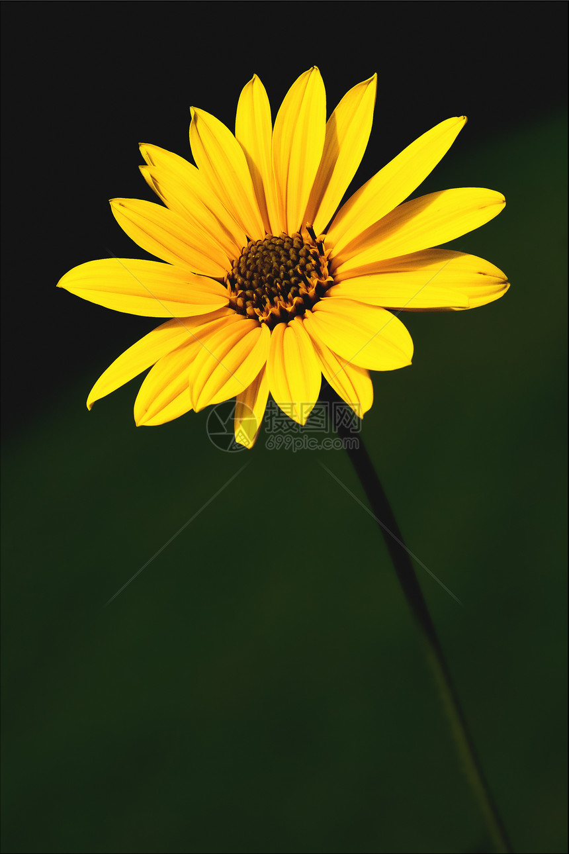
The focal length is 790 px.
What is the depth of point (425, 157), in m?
0.12
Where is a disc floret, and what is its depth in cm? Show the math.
Pixel: (279, 277)
Edges: (231, 306), (324, 249)
Size in pixels = √((324 − 231)² + (306 − 249)²) = 109 px
True size ≈ 1.8 cm
Depth = focal length × true size ÷ size in pixels = 790 × 1.8 ÷ 109 = 13.0 cm
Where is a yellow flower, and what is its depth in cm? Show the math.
Pixel: (284, 259)
Edges: (90, 395), (492, 190)
Size in pixels = √((492 − 90)² + (395 − 190)²) = 451 px
True size ≈ 7.3 cm
Depth = focal length × true size ÷ size in pixels = 790 × 7.3 ÷ 451 = 12.8 cm
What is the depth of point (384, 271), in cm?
12.6
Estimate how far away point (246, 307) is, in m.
0.13
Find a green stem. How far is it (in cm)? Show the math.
Pixel: (428, 636)
Edges: (343, 427), (507, 851)
Size in pixels = √((507 − 343)² + (851 − 427)²) = 455 px
True size ≈ 7.1 cm
Depth = focal length × true size ÷ size in pixels = 790 × 7.1 ÷ 455 = 12.3 cm
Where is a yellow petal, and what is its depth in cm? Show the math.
Pixel: (427, 282)
Edges: (327, 292), (507, 279)
Size in pixels = √((507 − 327)² + (292 − 279)²) = 180 px
True size ≈ 2.7 cm
Depth = focal length × true size ÷ size in pixels = 790 × 2.7 ÷ 180 = 11.8 cm
